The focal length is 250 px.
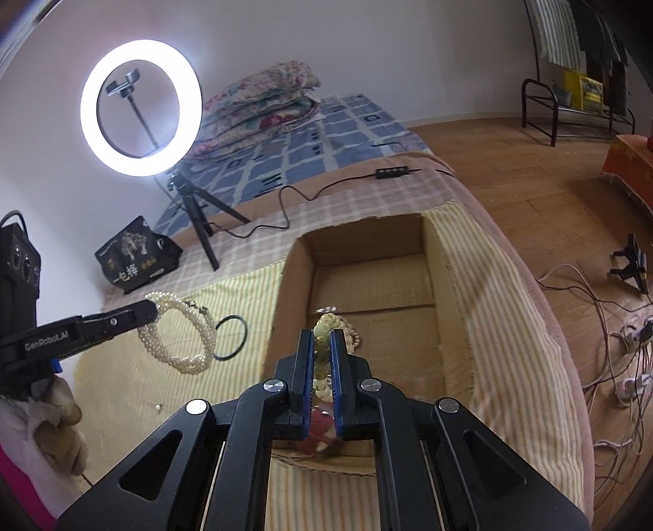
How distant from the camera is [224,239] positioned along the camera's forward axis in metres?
0.52

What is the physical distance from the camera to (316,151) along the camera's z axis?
0.73 meters

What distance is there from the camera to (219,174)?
911mm

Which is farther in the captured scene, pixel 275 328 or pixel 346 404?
pixel 275 328

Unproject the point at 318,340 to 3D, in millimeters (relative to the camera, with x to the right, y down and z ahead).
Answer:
(-2, 34, 122)

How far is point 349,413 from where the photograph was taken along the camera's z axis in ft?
0.23

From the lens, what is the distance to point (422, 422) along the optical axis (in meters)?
0.06

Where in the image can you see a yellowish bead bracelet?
(323, 327)

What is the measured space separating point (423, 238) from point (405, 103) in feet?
4.91

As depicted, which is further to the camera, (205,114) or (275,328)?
(205,114)

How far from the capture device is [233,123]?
94.6 cm

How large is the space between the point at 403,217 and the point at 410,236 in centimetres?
2.8

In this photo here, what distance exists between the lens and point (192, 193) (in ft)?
1.40

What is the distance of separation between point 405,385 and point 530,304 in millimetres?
180

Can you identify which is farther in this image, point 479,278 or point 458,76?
point 458,76

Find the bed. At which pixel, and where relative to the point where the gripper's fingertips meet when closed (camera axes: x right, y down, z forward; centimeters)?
(482, 262), offset (20.2, -4.9, 14.3)

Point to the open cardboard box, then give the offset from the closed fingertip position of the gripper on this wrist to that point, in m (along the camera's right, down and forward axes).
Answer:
(294, 286), offset (-0.033, -0.019, 0.168)

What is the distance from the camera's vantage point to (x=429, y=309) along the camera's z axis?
0.26 metres

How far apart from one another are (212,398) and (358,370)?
10.80 inches

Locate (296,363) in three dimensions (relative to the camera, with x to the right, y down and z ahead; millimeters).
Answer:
(-10, 35, 92)
